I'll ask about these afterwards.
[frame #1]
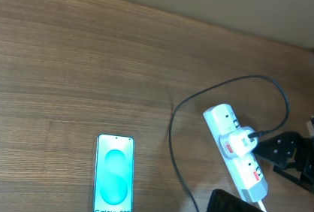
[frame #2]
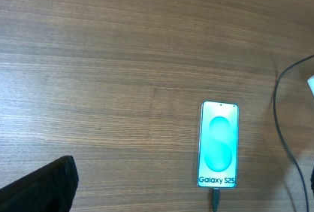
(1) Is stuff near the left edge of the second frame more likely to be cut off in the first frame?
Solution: yes
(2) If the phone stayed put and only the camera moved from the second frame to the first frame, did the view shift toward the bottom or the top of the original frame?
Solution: the top
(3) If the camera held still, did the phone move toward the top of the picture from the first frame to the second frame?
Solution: yes
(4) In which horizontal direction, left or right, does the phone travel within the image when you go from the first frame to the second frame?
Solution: right
